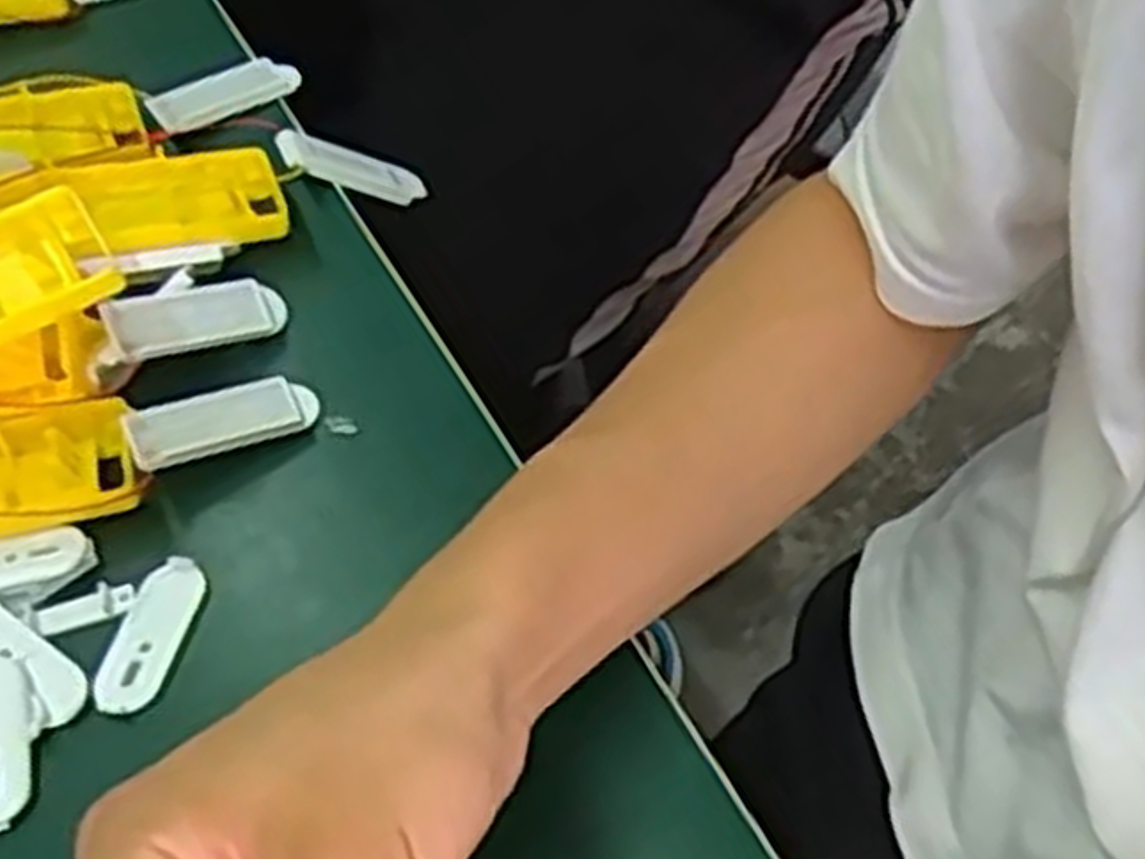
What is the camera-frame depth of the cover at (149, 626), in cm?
40.3
